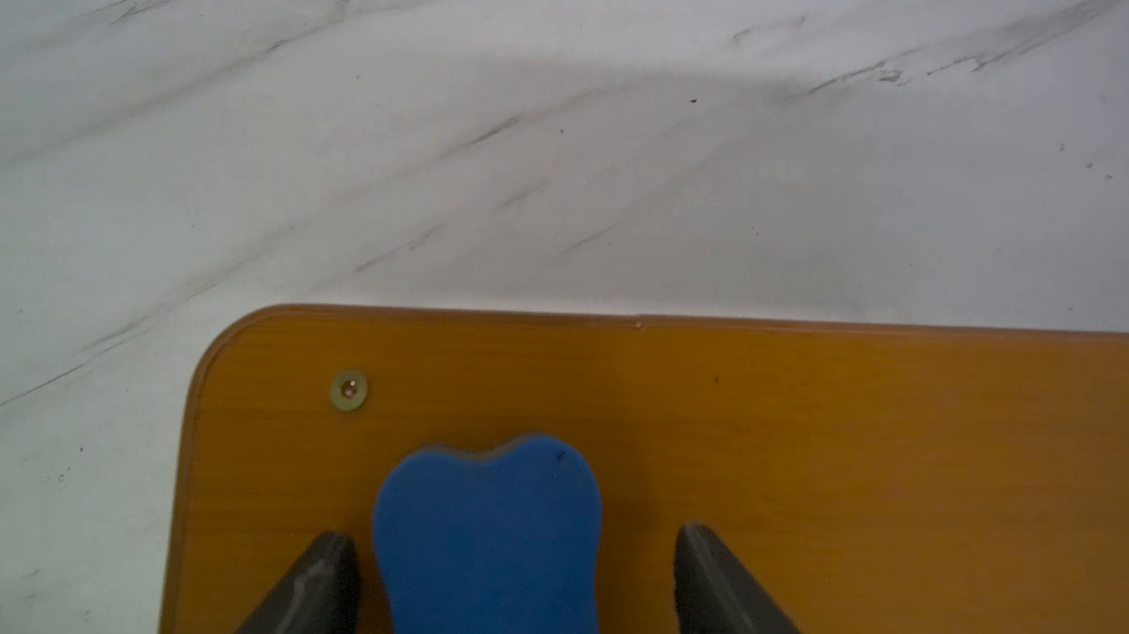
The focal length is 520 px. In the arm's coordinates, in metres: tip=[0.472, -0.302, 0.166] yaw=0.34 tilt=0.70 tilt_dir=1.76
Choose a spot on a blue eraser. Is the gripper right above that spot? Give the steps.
Blue eraser: pixel (486, 495)
Where the gripper would land: (501, 549)
Error right in the image ≈ -0.004 m
Error up in the image ≈ 0.011 m
Image right, in the arm's axes = (cos(yaw), sin(yaw)) = (cos(0.34), sin(0.34)) = (0.943, 0.333)
Image up, in the arm's axes = (-sin(yaw), cos(yaw)) = (-0.333, 0.943)
Move = error right · image right + error up · image up = -0.004 · (0.943, 0.333) + 0.011 · (-0.333, 0.943) = (-0.007, 0.009) m
Goal = tip + move = (0.472, -0.302) + (-0.007, 0.009) = (0.465, -0.293) m
Distance to move = √((-0.007)² + 0.009²) = 0.011 m
Lined up (within 0.02 m)? 0.011 < 0.02, so yes
